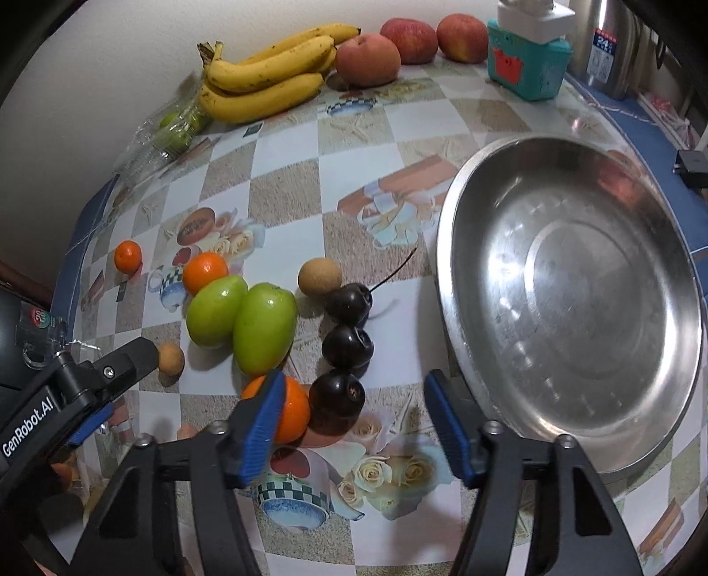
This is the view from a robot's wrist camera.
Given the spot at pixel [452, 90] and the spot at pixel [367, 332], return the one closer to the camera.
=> The spot at pixel [367, 332].
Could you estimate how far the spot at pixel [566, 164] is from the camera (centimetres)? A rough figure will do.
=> 14 centimeters.
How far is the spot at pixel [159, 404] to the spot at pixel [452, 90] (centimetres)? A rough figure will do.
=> 41 centimeters.
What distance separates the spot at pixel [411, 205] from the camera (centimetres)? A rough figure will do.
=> 17 centimeters.
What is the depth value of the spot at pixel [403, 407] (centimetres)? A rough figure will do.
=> 14 centimeters.
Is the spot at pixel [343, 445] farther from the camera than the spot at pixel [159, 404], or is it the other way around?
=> The spot at pixel [159, 404].
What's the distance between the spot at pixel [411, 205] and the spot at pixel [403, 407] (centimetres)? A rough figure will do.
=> 13 centimeters.
